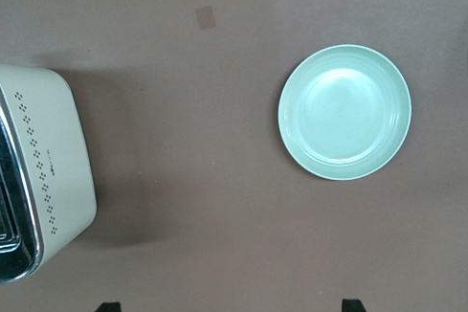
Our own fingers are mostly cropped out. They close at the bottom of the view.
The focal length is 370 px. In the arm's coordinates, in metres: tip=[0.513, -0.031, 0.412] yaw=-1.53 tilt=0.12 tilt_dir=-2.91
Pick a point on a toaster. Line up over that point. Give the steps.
Toaster: pixel (21, 190)
Where the gripper would land: (244, 153)
Gap right in the image ≈ -0.239 m
Gap up in the image ≈ -0.004 m
Image right, in the arm's axes = (cos(yaw), sin(yaw)) = (cos(-1.53), sin(-1.53)) = (0.041, -0.999)
Image up, in the arm's axes = (-sin(yaw), cos(yaw)) = (0.999, 0.041)
Move = gap right × image right + gap up × image up = -0.239 × (0.041, -0.999) + (-0.004) × (0.999, 0.041) = (-0.014, 0.239) m
Goal = tip + move = (0.513, -0.031) + (-0.014, 0.239) = (0.499, 0.208) m
Distance to move = √((-0.014)² + 0.239²) = 0.239 m
Lined up to begin with (within 0.02 m)? 0.239 ≥ 0.02, so no
